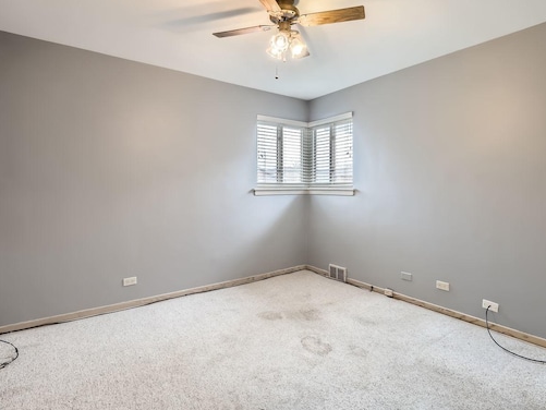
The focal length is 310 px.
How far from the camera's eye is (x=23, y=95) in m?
2.95

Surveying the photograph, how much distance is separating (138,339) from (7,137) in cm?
213

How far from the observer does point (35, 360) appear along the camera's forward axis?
8.17 ft

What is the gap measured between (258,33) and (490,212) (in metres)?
2.68

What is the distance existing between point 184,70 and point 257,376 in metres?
3.27

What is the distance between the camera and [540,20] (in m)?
2.35

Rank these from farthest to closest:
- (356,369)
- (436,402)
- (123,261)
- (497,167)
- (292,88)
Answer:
1. (292,88)
2. (123,261)
3. (497,167)
4. (356,369)
5. (436,402)

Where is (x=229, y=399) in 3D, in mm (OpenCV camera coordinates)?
(-260, 1186, 1969)

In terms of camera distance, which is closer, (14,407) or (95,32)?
(14,407)

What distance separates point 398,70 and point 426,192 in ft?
4.80

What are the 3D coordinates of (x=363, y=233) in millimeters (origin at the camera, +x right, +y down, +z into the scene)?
(1196, 377, 4049)

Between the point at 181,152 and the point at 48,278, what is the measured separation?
5.94ft

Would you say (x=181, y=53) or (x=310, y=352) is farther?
(x=181, y=53)

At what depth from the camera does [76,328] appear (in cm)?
303

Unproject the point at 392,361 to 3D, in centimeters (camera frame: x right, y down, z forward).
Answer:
(90, 117, 233)

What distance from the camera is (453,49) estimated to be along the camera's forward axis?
9.62ft

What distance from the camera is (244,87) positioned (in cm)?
423

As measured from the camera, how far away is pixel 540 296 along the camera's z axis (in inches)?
98.9

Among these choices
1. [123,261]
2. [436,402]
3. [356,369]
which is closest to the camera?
[436,402]

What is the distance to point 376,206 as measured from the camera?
153 inches

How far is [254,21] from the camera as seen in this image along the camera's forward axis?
2575 millimetres

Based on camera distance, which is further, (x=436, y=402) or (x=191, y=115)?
(x=191, y=115)

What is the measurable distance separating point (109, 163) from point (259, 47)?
1.95 meters
